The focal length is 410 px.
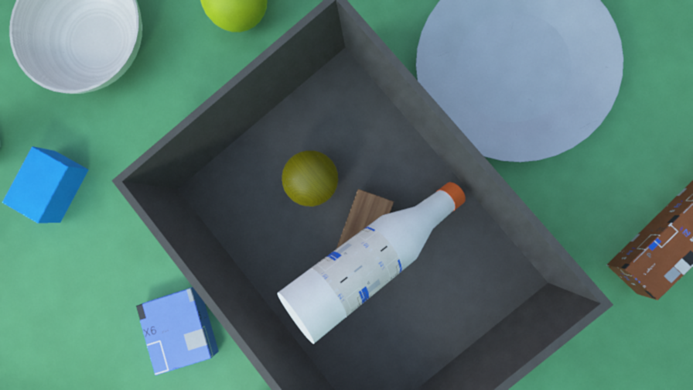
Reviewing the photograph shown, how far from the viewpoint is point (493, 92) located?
507 millimetres

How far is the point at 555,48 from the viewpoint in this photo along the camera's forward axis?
50.3cm

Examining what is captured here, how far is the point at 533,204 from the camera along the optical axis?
1.641ft

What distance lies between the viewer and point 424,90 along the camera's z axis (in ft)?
1.303

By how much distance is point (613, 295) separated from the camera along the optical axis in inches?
19.21

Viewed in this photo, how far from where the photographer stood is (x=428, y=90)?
1.636 feet

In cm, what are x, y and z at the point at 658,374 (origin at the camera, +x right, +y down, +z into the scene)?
(36.6, 21.0, 48.0)

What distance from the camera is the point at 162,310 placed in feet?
1.652

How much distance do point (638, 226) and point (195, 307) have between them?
54.4cm

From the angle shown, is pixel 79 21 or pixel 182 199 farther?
pixel 79 21

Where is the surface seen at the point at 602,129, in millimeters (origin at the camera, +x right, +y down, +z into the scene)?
(313, -80, 498)

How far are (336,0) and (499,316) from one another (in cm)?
40.1

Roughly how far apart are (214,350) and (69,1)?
0.498 metres

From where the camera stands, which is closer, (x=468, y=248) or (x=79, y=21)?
(x=468, y=248)

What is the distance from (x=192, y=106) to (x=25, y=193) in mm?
231

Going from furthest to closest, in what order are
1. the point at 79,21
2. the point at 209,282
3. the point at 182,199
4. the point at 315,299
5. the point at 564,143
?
the point at 79,21, the point at 182,199, the point at 564,143, the point at 209,282, the point at 315,299

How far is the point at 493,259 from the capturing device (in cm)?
49.8

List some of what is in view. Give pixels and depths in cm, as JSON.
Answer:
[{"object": "ball", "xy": [309, 178], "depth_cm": 45.4}, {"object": "box", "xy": [177, 330], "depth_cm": 50.1}, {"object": "bottle", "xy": [364, 264], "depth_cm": 40.1}, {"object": "plate", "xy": [521, 72], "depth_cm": 50.5}]
